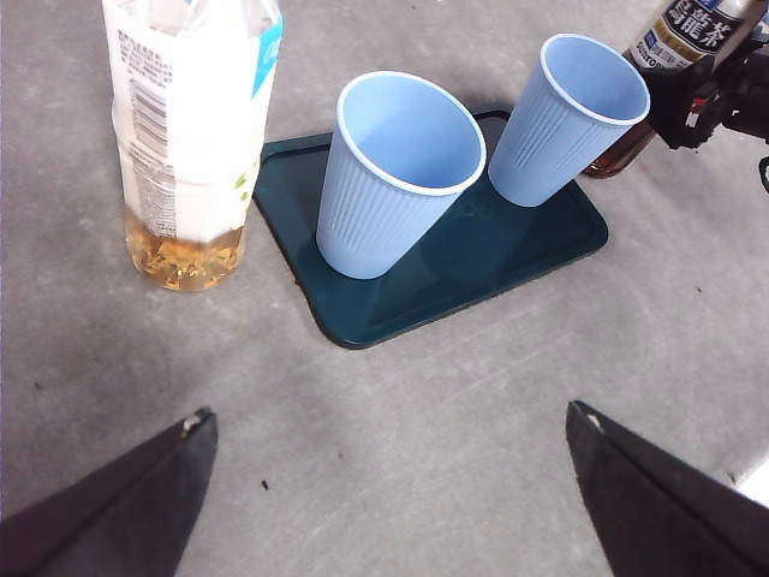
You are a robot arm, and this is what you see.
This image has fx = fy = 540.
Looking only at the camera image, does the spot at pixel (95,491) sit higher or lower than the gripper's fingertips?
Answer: lower
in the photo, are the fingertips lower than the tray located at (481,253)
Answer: yes
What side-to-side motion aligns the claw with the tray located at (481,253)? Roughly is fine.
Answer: 66 mm right
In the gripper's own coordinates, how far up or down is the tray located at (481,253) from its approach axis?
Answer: 48 mm down
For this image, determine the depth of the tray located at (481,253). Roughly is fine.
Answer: about 414 mm
